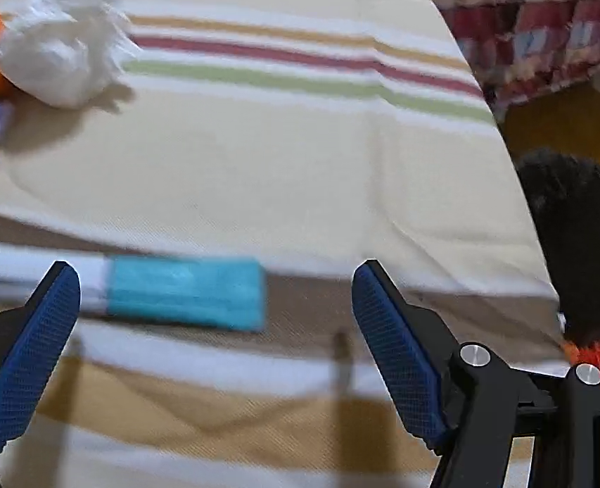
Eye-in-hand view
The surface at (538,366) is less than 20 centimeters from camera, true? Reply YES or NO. YES
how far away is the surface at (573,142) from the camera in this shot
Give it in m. 1.186
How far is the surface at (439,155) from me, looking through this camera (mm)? 184
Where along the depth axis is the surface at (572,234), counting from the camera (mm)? 330
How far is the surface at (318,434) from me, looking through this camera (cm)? 12.3
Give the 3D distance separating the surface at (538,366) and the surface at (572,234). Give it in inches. 9.8
